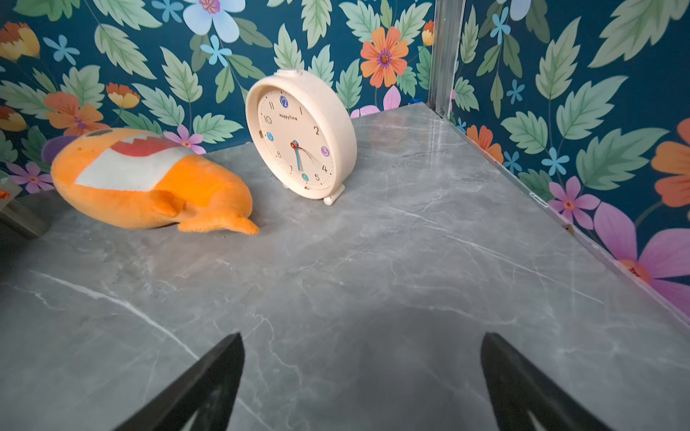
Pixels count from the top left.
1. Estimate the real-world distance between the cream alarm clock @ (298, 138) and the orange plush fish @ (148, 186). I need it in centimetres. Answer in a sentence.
A string stretched from the cream alarm clock @ (298, 138) to the orange plush fish @ (148, 186) would measure 15.3cm.
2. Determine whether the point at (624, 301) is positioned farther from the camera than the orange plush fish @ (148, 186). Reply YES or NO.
NO
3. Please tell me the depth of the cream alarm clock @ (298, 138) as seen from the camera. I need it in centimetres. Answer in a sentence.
Seen from the camera, the cream alarm clock @ (298, 138) lies at a depth of 25.0cm.
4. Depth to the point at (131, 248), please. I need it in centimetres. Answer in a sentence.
From the viewpoint of this photo, the point at (131, 248) is 27.1cm away.
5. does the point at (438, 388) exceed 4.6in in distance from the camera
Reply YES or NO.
YES
